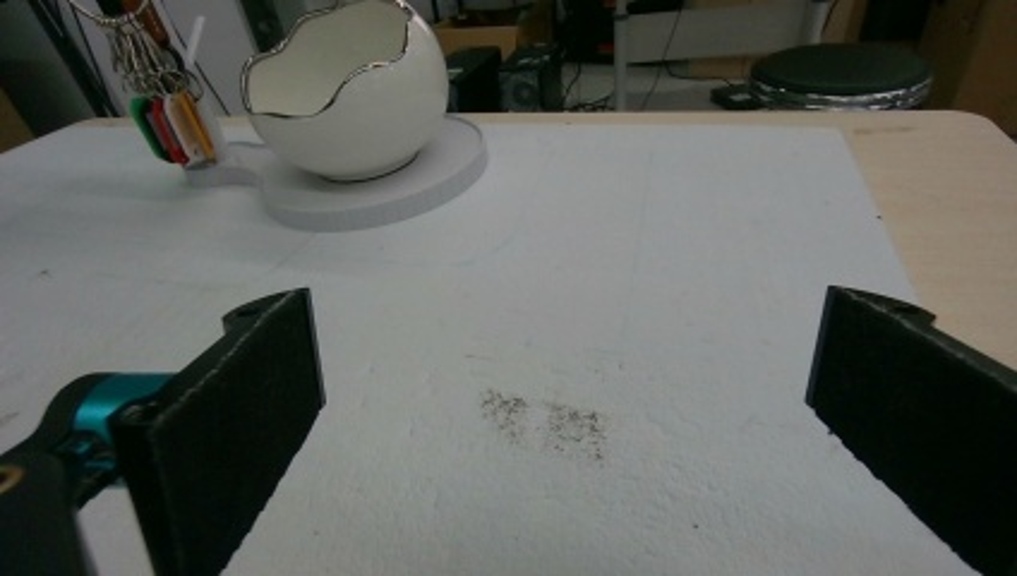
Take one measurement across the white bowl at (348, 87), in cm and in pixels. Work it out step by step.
True size ≈ 12.2 cm
Edge pixels: (250, 117), (444, 70)
Apparent size = sqrt((444 - 250)^2 + (117 - 70)^2) = 200 px
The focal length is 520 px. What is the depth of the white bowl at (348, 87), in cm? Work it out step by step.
Depth = focal length * true size / apparent size = 520 * 12.2 / 200 = 31.7 cm
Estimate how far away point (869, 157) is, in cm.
37.0
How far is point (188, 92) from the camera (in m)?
0.38
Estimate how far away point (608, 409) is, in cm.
20.0
